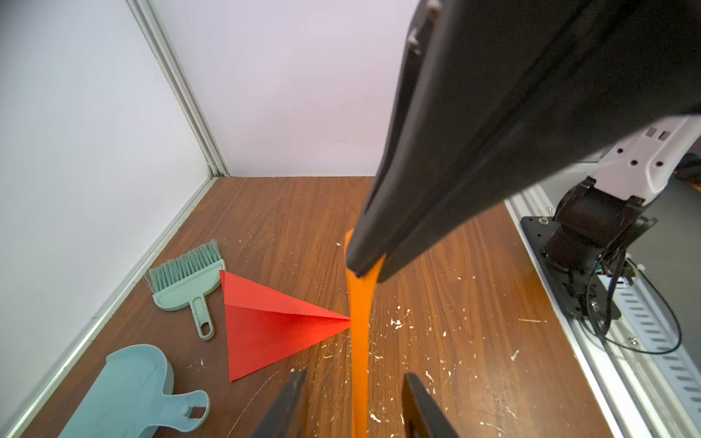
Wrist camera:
farthest of the brush at 186,280 and the dustpan at 132,390: the brush
farthest of point 140,198 and point 198,349: point 140,198
deeper object, point 80,215 vs point 133,69: point 133,69
depth reading for the folded sheet at 273,322: 37.4 cm
depth to point 537,312: 36.1 cm
